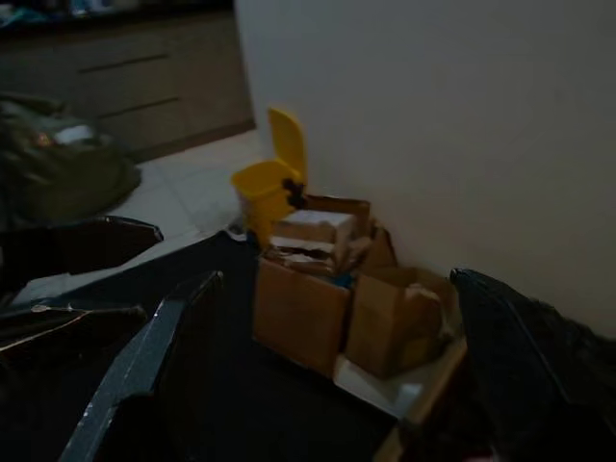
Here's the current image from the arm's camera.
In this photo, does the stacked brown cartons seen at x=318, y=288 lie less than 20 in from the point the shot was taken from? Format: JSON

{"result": false}

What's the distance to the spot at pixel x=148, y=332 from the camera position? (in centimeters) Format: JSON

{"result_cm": 8.0}

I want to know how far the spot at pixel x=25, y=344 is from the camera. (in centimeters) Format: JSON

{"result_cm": 13.3}

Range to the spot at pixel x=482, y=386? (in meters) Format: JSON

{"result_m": 0.089}

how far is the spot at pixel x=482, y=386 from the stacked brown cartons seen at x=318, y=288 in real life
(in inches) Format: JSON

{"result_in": 29.6}

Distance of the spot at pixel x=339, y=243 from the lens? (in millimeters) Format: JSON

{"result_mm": 871}

